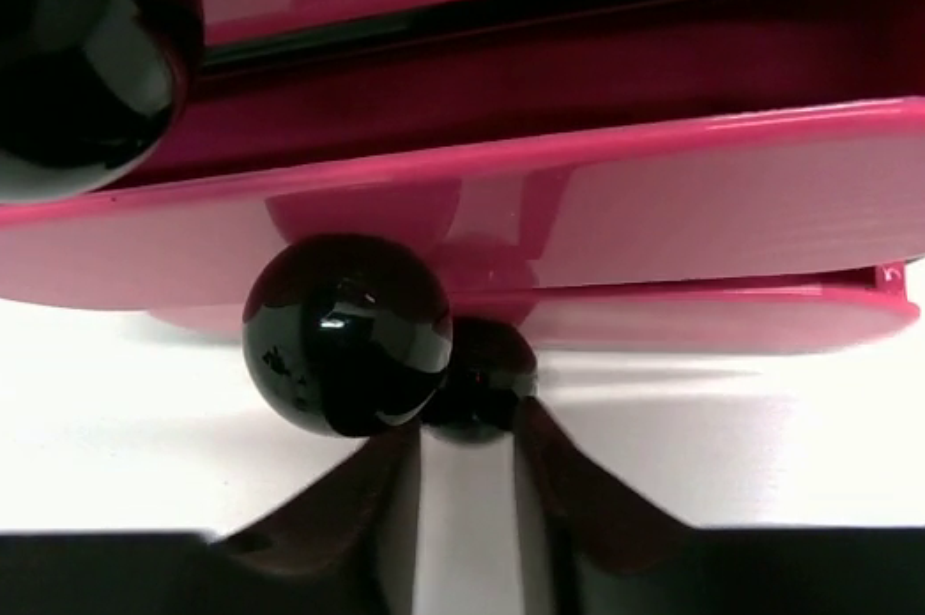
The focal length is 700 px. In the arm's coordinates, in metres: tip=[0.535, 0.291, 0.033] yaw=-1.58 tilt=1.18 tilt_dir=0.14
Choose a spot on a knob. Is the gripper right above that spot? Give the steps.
Knob: at (349, 324)
Going straight down, the gripper lands at: (468, 411)
Gap right in the picture ≈ 0.006 m (as if seen from straight overhead; perspective puts the point's pixel left of the landing spot)
Gap up in the picture ≈ 0.003 m
Picture right, in the arm's axes = (cos(yaw), sin(yaw)) = (cos(-1.58), sin(-1.58)) = (-0.009, -1.000)
Picture up, in the arm's axes = (-sin(yaw), cos(yaw)) = (1.000, -0.009)
Move = gap right * picture right + gap up * picture up = 0.006 * (-0.009, -1.000) + 0.003 * (1.000, -0.009) = (0.003, -0.006) m
Goal = tip + move = (0.535, 0.291) + (0.003, -0.006) = (0.538, 0.285) m
Distance to move = sqrt(0.003^2 + (-0.006)^2) = 0.007 m
Lined up (within 0.02 m)? 0.007 < 0.02, so yes
